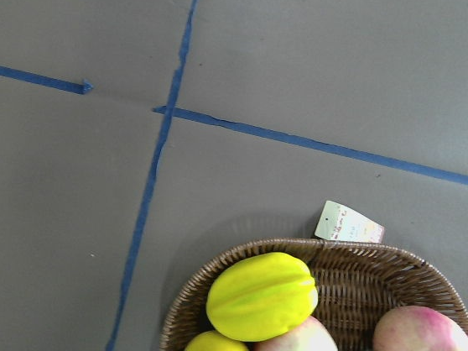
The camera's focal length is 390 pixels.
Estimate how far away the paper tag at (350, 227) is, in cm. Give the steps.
Actual size ≈ 7.2 cm
Edges: (320, 217), (382, 238)
Apparent size = √((382 − 320)² + (238 − 217)²) = 65 px
Depth = focal length × actual size / apparent size = 390 × 7.2 / 65 = 43.2 cm
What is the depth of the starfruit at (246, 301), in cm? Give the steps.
Actual size ≈ 10.3 cm
Edges: (207, 315), (314, 279)
Apparent size = √((314 − 207)² + (315 − 279)²) = 113 px
Depth = focal length × actual size / apparent size = 390 × 10.3 / 113 = 35.5 cm
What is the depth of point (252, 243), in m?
0.370
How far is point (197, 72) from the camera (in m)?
0.425
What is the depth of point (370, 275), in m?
0.410
